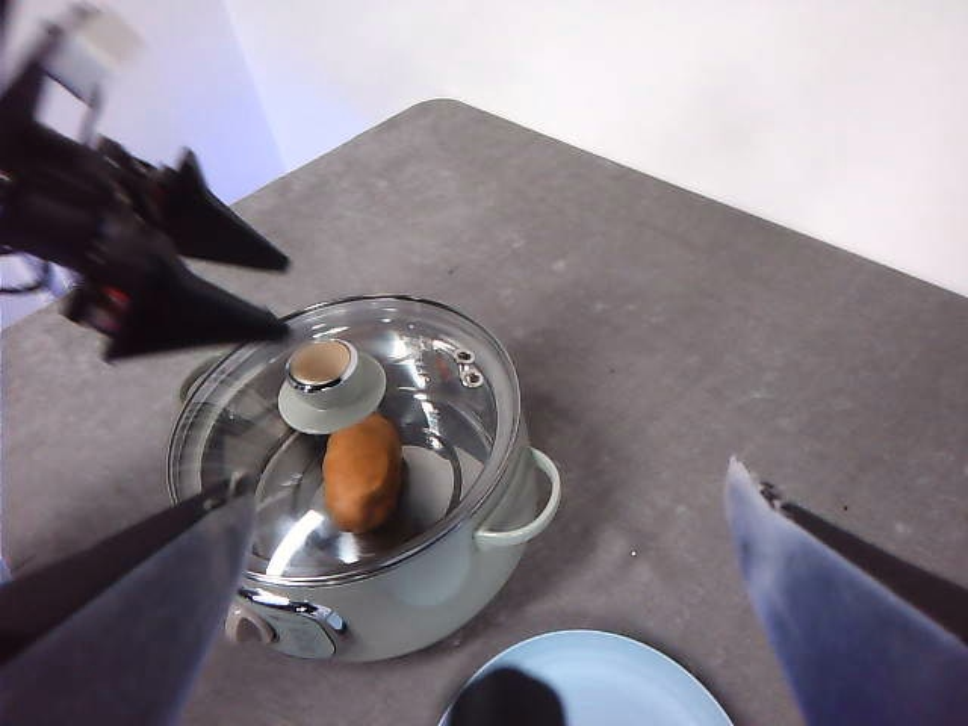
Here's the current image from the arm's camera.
If the orange-brown potato slid straight away from the gripper, which way would it move across this image, right or left?
Left
To measure how far the orange-brown potato is from the gripper, holding the tape's zero end at the gripper, which way would the tape run as seen from the camera, right or left?
Left
